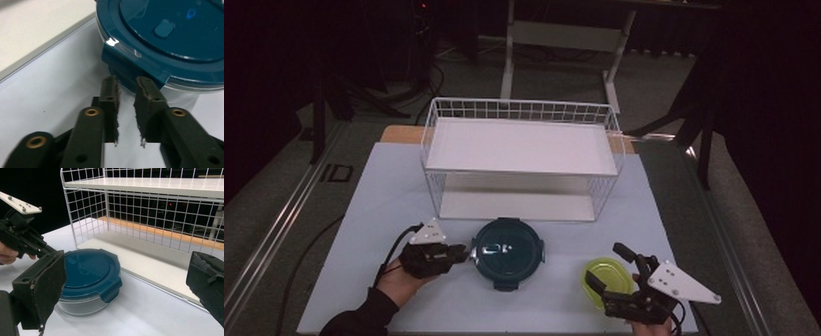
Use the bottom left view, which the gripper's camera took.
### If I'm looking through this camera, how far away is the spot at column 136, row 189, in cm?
Roughly 25.8 centimeters.

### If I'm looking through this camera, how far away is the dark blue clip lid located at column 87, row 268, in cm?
Roughly 28.3 centimeters.

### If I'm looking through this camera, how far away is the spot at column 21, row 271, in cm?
Roughly 40.4 centimeters.

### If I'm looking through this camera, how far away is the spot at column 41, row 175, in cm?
Roughly 105.2 centimeters.

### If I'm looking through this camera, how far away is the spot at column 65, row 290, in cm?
Roughly 24.1 centimeters.

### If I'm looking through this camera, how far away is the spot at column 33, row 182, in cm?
Roughly 103.3 centimeters.

